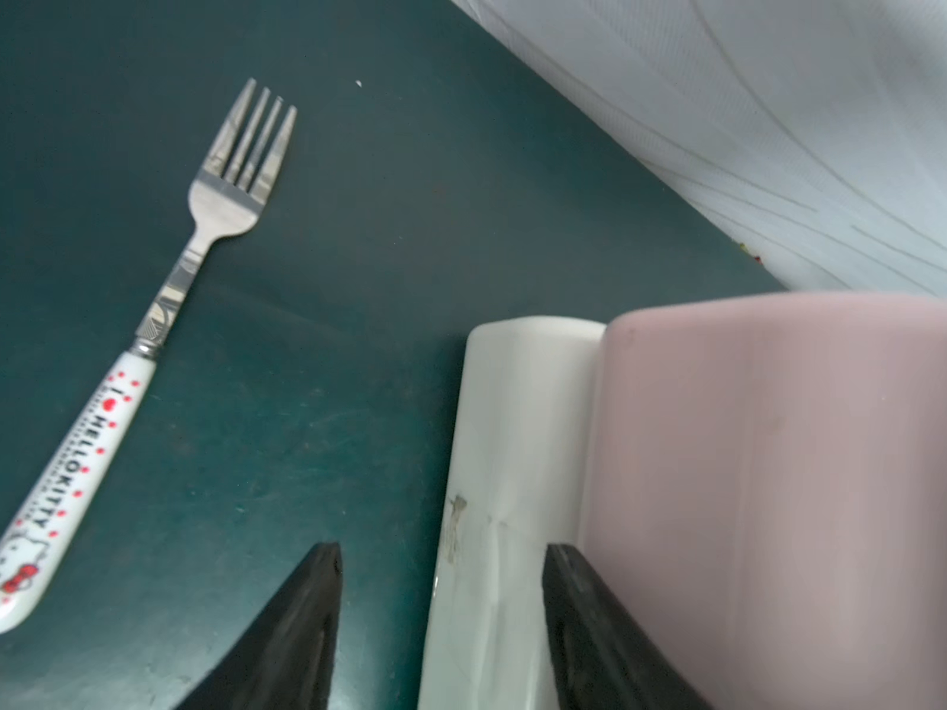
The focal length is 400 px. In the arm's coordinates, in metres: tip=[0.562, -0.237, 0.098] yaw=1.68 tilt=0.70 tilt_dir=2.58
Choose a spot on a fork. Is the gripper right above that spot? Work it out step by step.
Fork: pixel (226, 203)
Spot straight below the gripper: (353, 485)
Offset right in the picture: about -0.051 m
Offset up in the picture: about 0.107 m
Picture right, in the arm's axes = (cos(yaw), sin(yaw)) = (cos(1.68), sin(1.68)) = (-0.109, 0.994)
Picture up, in the arm's axes = (-sin(yaw), cos(yaw)) = (-0.994, -0.109)
Move = offset right * picture right + offset up * picture up = -0.051 * (-0.109, 0.994) + 0.107 * (-0.994, -0.109) = (-0.101, -0.062) m
Target = tip + move = (0.562, -0.237) + (-0.101, -0.062) = (0.461, -0.299) m
Length of the move = sqrt((-0.101)^2 + (-0.062)^2) = 0.119 m
Lined up (within 0.02 m)? 0.119 >= 0.02, so no
